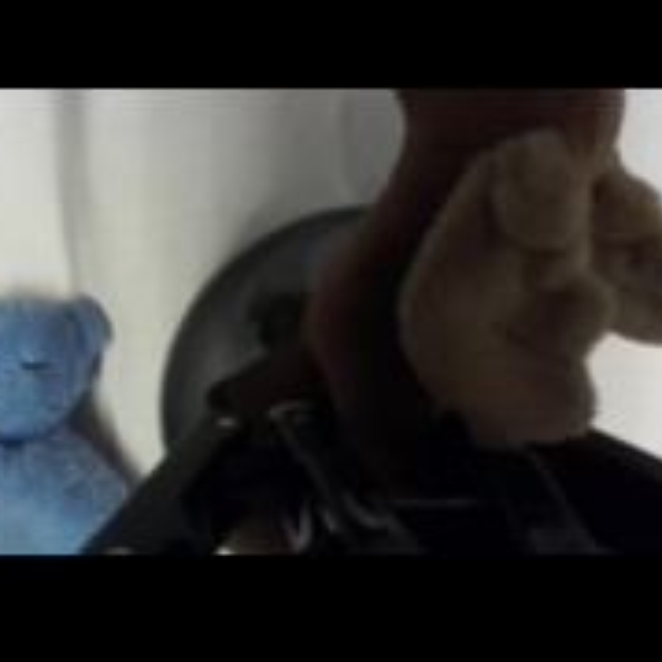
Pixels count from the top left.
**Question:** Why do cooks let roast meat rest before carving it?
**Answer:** Resting helps the meat hold on to its juices when it is cut.

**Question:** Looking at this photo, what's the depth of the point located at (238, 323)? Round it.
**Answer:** It's 9 inches away.

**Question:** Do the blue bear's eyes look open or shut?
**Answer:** The eye that can be seen looks shut.

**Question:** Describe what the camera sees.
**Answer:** A blue teddy bear is at the left in front of pale fabric, and a tan plush shape and a larger brown shape are on the right. Dark gripper parts cover the bottom, with a dark rounded object behind them. The right side of the view is dim and blurry.

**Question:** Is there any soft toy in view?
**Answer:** Yes, there is at least one soft toy in view.

